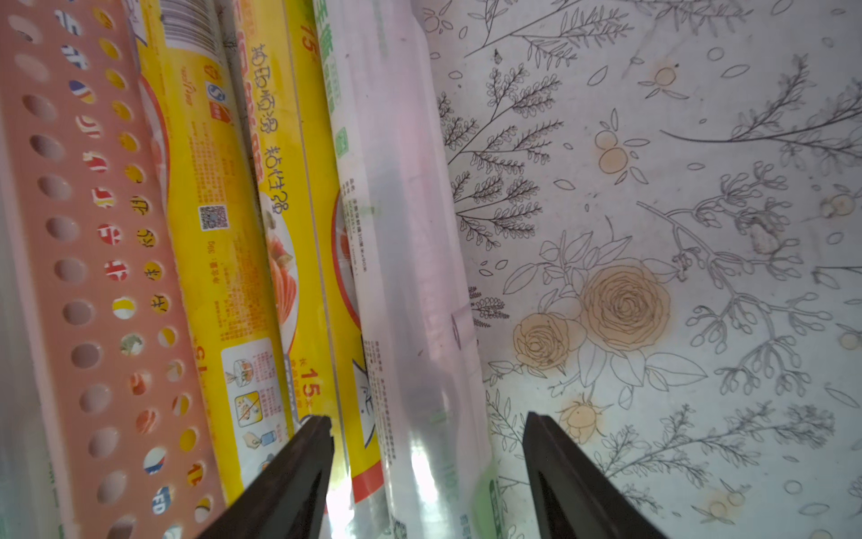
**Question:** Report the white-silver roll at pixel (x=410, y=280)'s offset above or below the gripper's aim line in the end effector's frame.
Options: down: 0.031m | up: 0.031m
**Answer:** up: 0.031m

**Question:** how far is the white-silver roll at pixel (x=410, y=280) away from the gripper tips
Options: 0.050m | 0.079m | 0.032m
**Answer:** 0.050m

